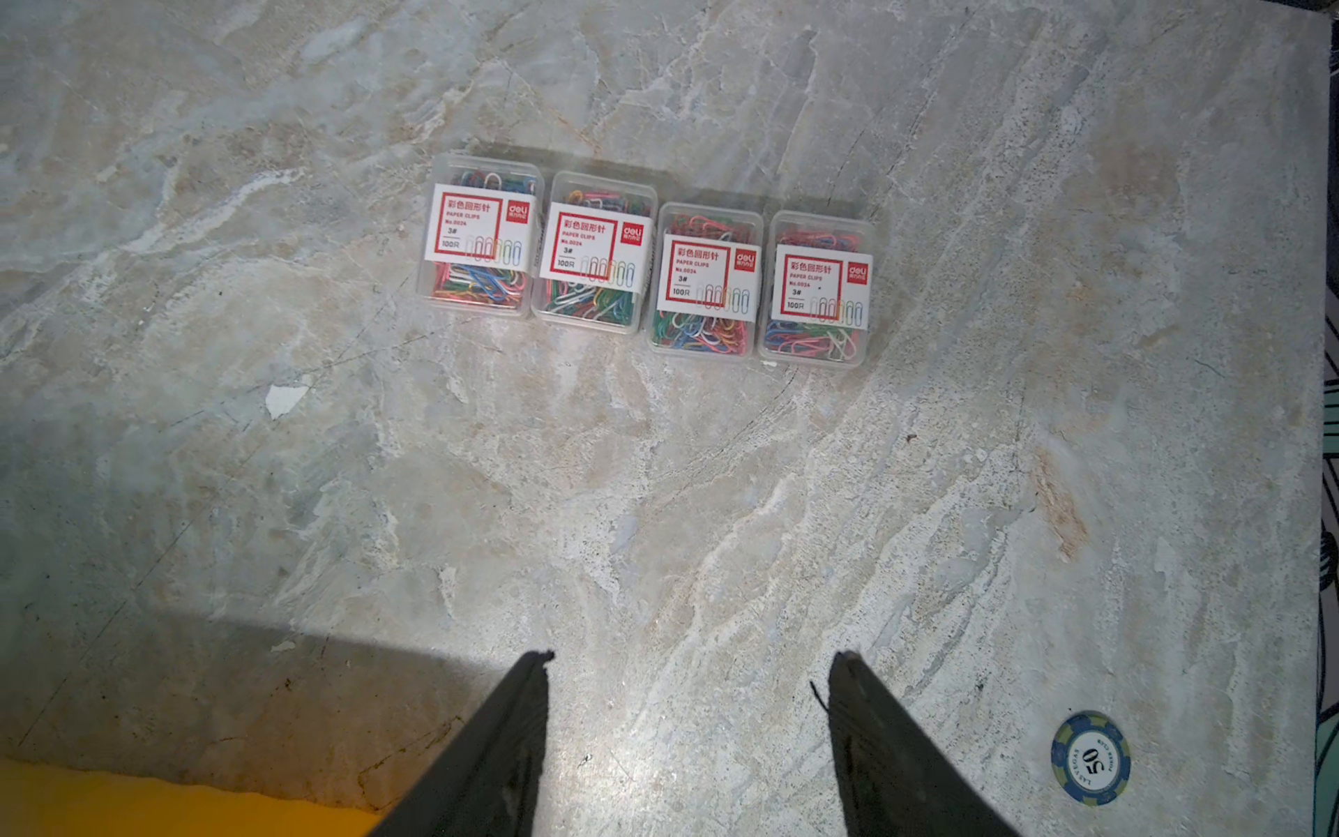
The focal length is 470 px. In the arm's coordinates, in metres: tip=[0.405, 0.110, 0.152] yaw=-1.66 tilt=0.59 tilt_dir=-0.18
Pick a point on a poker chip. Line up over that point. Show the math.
Poker chip: at (1090, 748)
Where the gripper would land: (664, 559)
Offset right in the image: about 0.219 m
Offset up in the image: about -0.087 m
Image right, in the arm's axes = (cos(yaw), sin(yaw)) = (cos(-1.66), sin(-1.66)) = (-0.089, -0.996)
Image up, in the arm's axes = (-sin(yaw), cos(yaw)) = (0.996, -0.089)
Move = offset right * image right + offset up * image up = 0.219 * (-0.089, -0.996) + (-0.087) * (0.996, -0.089) = (-0.106, -0.210) m
Target = tip + move = (0.405, 0.110) + (-0.106, -0.210) = (0.299, -0.100) m
Length of the move = sqrt((-0.106)^2 + (-0.210)^2) = 0.235 m
Already lined up (within 0.02 m)? 0.235 >= 0.02, so no
